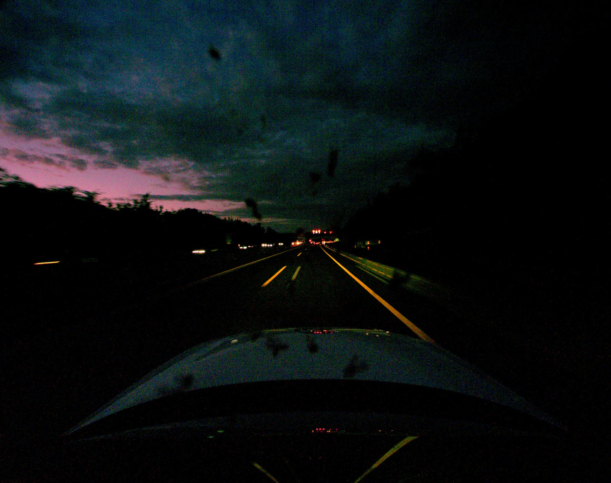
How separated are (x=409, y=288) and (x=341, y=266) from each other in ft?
23.0

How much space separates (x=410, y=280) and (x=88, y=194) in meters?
59.7

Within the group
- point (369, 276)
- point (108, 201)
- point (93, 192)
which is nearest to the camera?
point (369, 276)

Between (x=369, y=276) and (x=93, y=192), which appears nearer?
(x=369, y=276)

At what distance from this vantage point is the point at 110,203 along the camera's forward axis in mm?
51127

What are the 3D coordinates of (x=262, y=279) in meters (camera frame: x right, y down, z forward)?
(-1.91, 1.58, 9.33)

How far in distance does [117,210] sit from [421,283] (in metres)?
63.7

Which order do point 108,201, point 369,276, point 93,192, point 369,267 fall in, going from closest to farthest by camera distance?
1. point 369,276
2. point 369,267
3. point 93,192
4. point 108,201

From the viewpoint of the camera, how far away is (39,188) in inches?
1578

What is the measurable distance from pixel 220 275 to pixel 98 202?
4835 centimetres

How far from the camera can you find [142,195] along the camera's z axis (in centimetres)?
6274

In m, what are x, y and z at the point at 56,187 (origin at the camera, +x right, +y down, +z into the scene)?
(-47.79, -9.83, 43.12)

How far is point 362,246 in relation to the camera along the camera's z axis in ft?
121

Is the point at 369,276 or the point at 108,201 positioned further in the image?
the point at 108,201

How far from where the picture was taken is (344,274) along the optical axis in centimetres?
1058

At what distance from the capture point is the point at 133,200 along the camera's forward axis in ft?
194

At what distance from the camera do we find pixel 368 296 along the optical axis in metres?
6.48

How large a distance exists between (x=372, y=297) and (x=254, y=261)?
13.3 m

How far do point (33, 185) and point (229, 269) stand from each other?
5354 cm

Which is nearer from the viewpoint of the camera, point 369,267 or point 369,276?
point 369,276

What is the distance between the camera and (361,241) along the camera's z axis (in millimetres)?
36868

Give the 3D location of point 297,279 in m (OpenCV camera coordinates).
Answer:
(-0.50, 1.58, 9.30)

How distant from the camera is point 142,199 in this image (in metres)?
62.0
